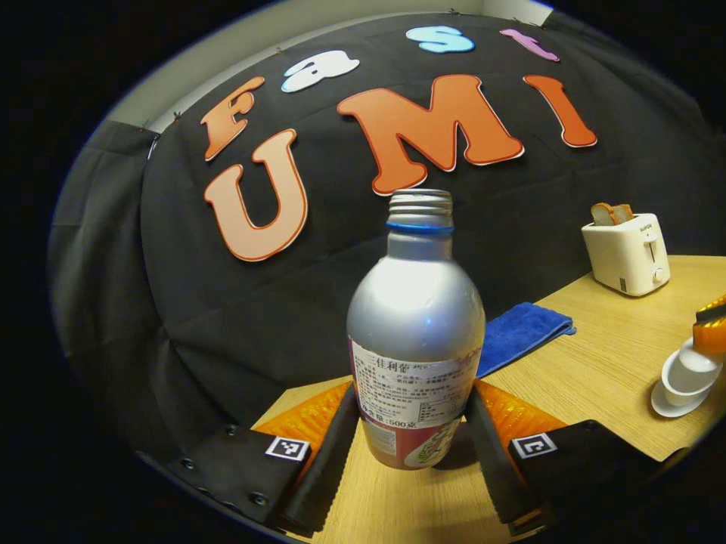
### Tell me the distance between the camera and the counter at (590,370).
17.8 cm

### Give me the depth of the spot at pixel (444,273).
8.4 cm

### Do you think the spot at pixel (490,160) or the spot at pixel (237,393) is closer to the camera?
the spot at pixel (490,160)

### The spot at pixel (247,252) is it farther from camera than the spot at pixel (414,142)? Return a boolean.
true

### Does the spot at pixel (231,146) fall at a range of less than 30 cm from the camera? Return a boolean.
false

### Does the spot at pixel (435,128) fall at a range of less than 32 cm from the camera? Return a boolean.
false

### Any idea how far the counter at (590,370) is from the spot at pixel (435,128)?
58.3 cm

